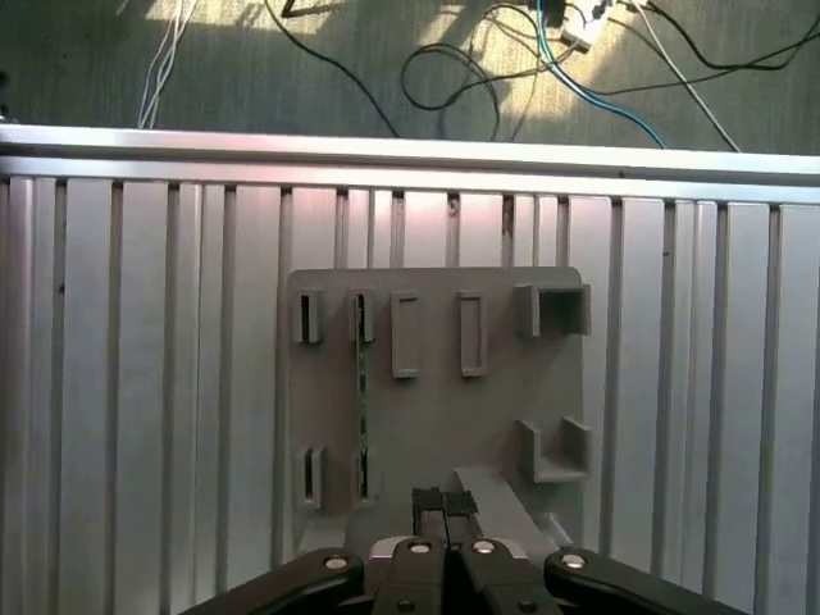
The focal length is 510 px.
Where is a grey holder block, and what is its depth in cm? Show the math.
Location: (556, 458)
Endpoints: (520, 451), (590, 448)
Size in the image = √((590 − 520)² + (451 − 448)²) = 70 px
Actual size ≈ 4.5 cm
Depth = focal length × actual size ÷ size in the image = 510 × 4.5 ÷ 70 = 32.8 cm
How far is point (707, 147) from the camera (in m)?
1.216
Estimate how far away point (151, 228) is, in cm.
35.8
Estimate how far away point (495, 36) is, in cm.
119.0
